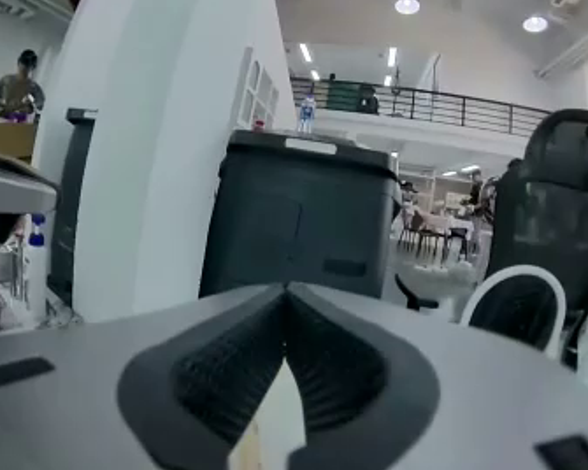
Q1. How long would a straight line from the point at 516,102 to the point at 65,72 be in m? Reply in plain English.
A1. About 7.60m, straight-line.

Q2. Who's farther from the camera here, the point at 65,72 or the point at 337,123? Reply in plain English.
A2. The point at 337,123 is further away.

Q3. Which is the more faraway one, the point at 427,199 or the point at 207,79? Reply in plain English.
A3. The point at 427,199 is the more distant one.

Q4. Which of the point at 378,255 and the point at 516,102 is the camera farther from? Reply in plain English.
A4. The point at 516,102 is more distant.

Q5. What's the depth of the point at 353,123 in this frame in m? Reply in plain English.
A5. Its depth is about 6.02m.

